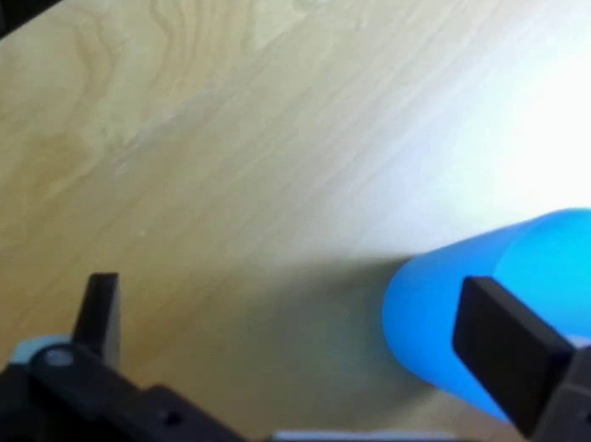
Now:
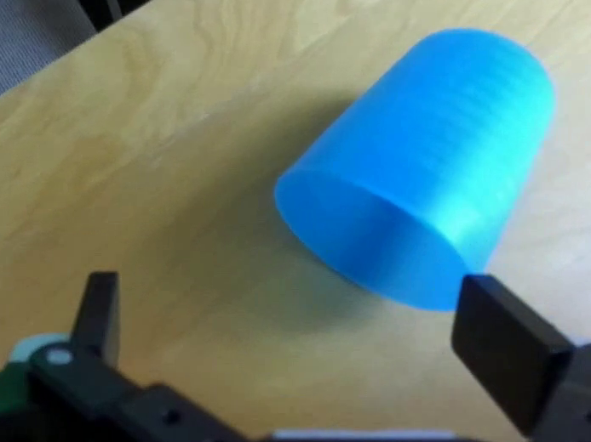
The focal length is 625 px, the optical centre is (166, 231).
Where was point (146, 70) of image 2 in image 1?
[103, 62]
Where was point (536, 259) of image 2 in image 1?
hidden
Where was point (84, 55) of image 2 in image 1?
[28, 39]
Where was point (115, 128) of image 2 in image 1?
[73, 129]
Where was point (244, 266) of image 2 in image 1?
[219, 275]
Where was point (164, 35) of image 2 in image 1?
[119, 19]
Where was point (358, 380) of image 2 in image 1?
[324, 376]
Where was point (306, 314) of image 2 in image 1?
[277, 319]
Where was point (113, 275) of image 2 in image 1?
on the gripper
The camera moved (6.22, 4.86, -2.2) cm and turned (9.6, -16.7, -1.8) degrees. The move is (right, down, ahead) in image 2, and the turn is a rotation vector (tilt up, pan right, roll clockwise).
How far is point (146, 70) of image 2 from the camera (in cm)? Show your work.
Same point in image 1: (103, 62)
Lens distortion: small
Without the rotation = (103, 62) rotated by (-9.6, 16.7, 1.8) degrees = (290, 171)
Shift in x = 290 - 146 = 144 px
Pixels from centre = 290 - 166 = 124 px
Depth = (focal length * move right - pixels from centre * move ahead) / shift = (625 * 6.22 - 124 * (-2.2)) / 144 = (3887.5 - (-272.8)) / 144 = 4160.3 / 144 = 28.9 cm
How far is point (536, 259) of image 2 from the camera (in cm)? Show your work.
Same point in image 1: hidden, so can't triangulate
Depth by eye ≈ 24.9 cm
